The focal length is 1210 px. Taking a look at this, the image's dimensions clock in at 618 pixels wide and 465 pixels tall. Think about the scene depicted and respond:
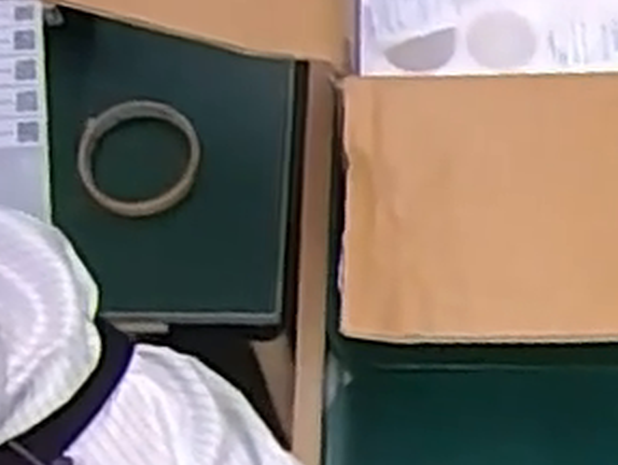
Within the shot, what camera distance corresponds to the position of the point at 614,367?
2.455 ft

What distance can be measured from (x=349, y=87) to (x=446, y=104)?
4.8cm

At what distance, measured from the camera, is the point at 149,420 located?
0.50 metres

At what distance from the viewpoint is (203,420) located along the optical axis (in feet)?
1.68

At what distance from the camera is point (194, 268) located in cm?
97.9

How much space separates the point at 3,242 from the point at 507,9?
1.167 ft

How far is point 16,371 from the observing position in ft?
1.53

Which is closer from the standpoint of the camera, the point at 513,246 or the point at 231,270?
the point at 513,246

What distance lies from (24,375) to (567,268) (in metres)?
0.23

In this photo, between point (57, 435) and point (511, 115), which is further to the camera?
point (511, 115)

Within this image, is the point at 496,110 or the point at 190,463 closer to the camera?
the point at 190,463

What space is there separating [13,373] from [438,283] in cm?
17.8

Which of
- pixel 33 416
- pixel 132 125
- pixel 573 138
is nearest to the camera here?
pixel 33 416

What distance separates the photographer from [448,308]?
0.51m

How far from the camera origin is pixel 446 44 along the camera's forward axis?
713mm

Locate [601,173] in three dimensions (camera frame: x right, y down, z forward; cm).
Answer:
(13.2, -2.7, 54.2)

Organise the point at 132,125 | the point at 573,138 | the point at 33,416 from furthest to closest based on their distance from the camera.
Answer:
the point at 132,125
the point at 573,138
the point at 33,416

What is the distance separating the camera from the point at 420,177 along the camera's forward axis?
54.8cm

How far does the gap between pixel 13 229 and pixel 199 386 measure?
0.333 ft

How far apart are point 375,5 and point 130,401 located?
0.33 m

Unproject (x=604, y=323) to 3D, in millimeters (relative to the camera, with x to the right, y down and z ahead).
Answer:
(123, 38, 497)

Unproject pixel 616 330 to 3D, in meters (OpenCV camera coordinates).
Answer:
(0.129, 0.041, 0.497)

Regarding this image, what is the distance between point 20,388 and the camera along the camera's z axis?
470 millimetres
